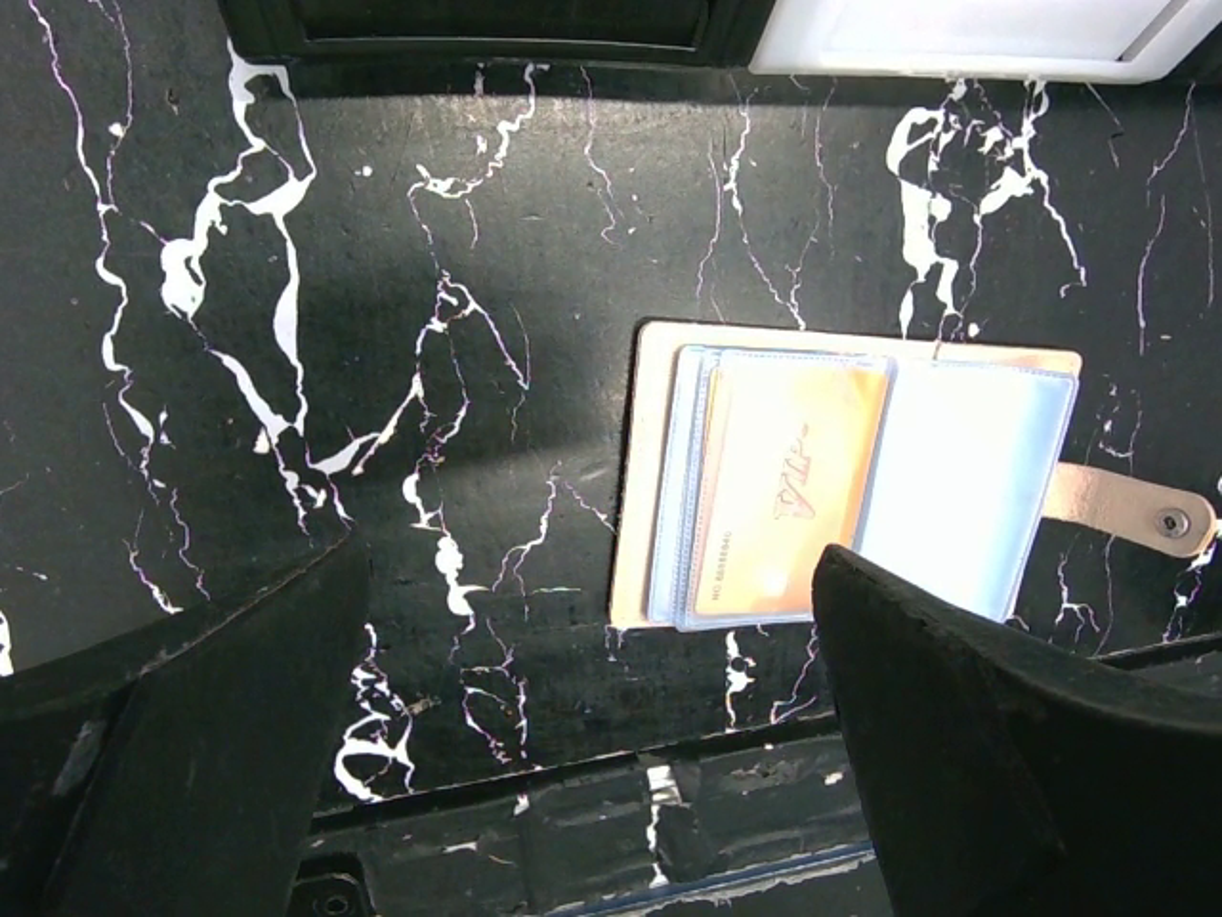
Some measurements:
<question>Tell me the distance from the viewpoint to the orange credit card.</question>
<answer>Approximately 9.4 in.</answer>
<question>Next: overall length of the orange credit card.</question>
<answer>It comes to about 3.4 in.</answer>
